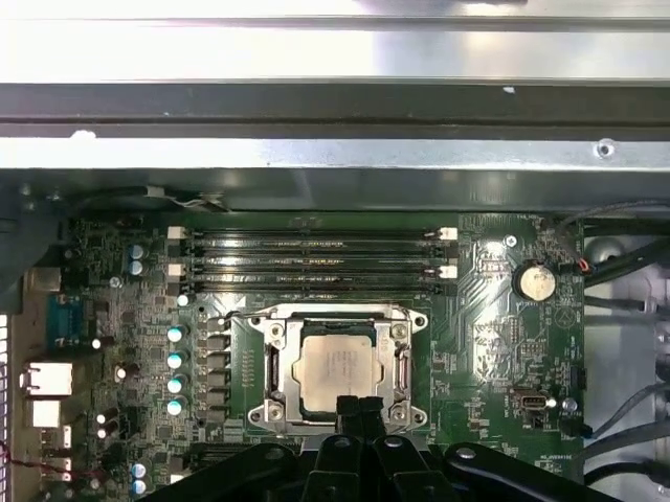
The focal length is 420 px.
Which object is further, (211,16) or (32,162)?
(211,16)

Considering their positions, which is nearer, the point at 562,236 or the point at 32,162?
the point at 32,162

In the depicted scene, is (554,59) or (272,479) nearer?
(272,479)

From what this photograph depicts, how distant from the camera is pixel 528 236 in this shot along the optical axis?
0.787ft

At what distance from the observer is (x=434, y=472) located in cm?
9.6

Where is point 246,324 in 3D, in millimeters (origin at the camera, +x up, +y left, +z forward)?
(-40, 50, 240)

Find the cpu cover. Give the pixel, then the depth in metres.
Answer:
(273,361), 0.237 metres

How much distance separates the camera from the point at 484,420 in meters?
0.239

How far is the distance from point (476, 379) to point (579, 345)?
6.3 cm

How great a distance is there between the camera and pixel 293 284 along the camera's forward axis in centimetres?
23.9

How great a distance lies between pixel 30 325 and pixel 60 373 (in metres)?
0.031

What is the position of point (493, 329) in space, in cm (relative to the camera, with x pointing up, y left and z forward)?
(-4.3, -9.3, 24.0)

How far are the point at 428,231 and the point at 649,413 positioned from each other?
0.180m

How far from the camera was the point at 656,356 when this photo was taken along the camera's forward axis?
25.2 cm

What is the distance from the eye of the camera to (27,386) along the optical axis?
0.691ft

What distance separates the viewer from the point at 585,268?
0.219 metres

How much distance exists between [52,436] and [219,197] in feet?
0.526

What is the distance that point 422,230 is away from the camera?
9.34 inches
